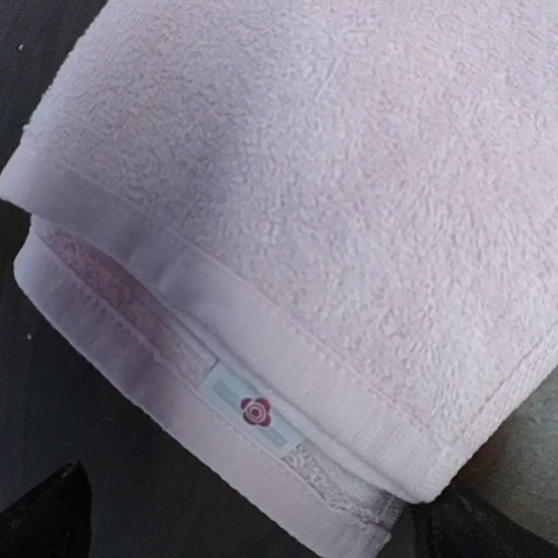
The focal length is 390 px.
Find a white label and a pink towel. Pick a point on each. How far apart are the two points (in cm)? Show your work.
White label: at (238, 401), depth ≈ 9.8 cm
Pink towel: at (321, 227), depth ≈ 8.3 cm
Offset across the image ≈ 4.6 cm
Depth offset = 9.8 − 8.3 = 1.5 cm
Total distance = √(offset across the image² + depth offset²) = √(4.6² + 1.5²) = 4.8 cm
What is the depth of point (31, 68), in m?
0.145
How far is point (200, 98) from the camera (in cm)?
8.9
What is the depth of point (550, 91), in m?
0.060
